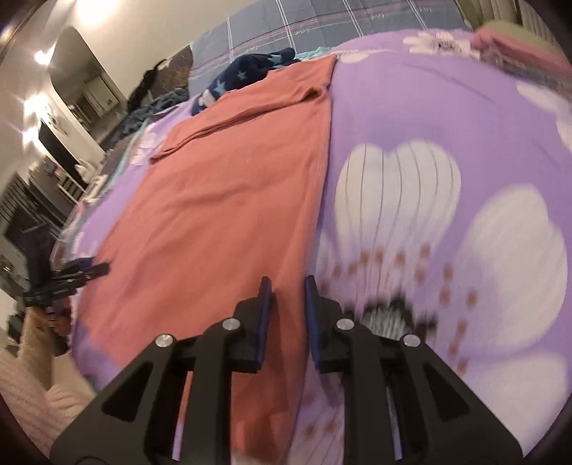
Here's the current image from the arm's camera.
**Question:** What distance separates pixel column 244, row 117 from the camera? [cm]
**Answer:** Approximately 31.5cm

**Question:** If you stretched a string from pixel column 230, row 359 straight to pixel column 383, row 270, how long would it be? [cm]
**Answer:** Approximately 8.1cm

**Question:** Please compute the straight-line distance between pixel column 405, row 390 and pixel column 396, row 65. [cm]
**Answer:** Approximately 33.7cm

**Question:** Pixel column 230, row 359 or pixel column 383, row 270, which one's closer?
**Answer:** Pixel column 230, row 359

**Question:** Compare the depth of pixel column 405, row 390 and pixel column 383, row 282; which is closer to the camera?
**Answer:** Pixel column 405, row 390

